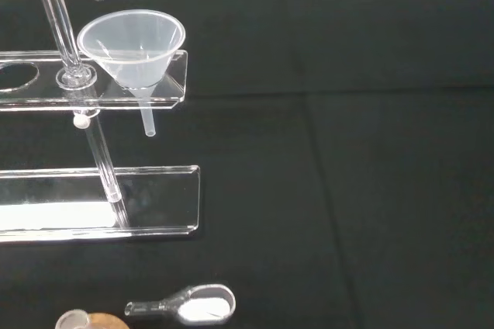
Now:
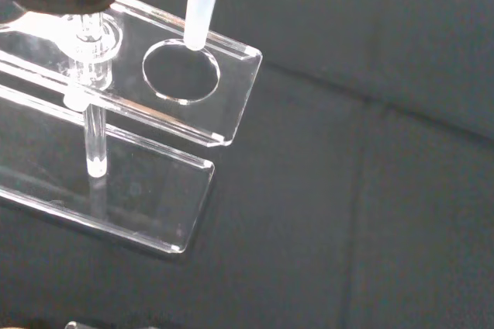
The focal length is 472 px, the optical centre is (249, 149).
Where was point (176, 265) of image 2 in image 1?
[194, 240]
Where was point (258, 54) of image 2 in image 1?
[186, 53]
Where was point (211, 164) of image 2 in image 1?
[196, 166]
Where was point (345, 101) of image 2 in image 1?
[285, 97]
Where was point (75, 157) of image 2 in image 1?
[96, 196]
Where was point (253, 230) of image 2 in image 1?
[245, 201]
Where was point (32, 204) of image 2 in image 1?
[73, 236]
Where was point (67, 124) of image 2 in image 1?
[85, 178]
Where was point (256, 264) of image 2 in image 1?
[255, 222]
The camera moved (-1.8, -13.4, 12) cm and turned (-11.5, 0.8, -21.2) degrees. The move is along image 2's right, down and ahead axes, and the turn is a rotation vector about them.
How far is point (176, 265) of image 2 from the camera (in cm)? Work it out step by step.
Match in image 1: (194, 240)
Lens distortion: small
Without the rotation = (194, 240) rotated by (11.5, -0.8, 21.2) degrees = (177, 120)
Shift in y = 120 − 265 = -145 px
Pixels from centre = 120 − 149 = -29 px
Depth = (focal length × move down − pixels from centre × move ahead) / shift = (472 × (-13.4) − (-29) × 12) / (-145) = (-6324.8 − (-348)) / (-145) = -5976.8 / (-145) = 41.2 cm
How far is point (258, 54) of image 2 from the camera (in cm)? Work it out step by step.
Match in image 1: (186, 53)
Lens distortion: small
Without the rotation = (186, 53) rotated by (11.5, -0.8, 21.2) degrees = (235, -69)
Shift in y = -69 − 54 = -123 px
Pixels from centre = -69 − 149 = -218 px
Depth = (focal length × move down − pixels from centre × move ahead) / shift = (472 × (-13.4) − (-218) × 12) / (-123) = (-6324.8 − (-2616)) / (-123) = -3708.8 / (-123) = 30.2 cm
